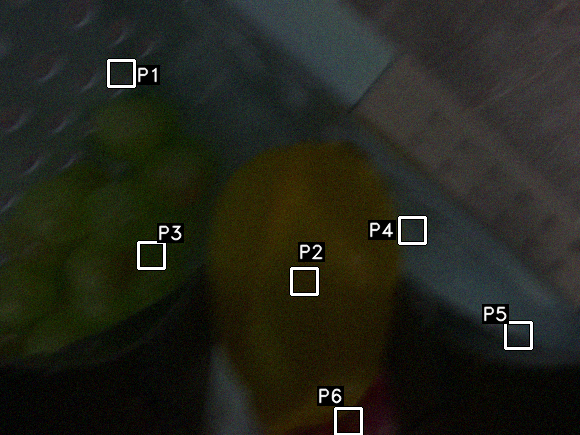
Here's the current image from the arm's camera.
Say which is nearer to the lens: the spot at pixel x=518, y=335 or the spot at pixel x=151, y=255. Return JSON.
{"result": "spot at pixel x=151, y=255"}
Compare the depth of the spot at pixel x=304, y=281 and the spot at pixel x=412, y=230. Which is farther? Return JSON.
{"result": "spot at pixel x=412, y=230"}
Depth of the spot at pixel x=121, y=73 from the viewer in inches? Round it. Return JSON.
{"result_in": 4}
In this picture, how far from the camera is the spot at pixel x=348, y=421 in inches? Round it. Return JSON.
{"result_in": 5}
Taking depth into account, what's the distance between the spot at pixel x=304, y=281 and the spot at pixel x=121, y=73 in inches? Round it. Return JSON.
{"result_in": 3}
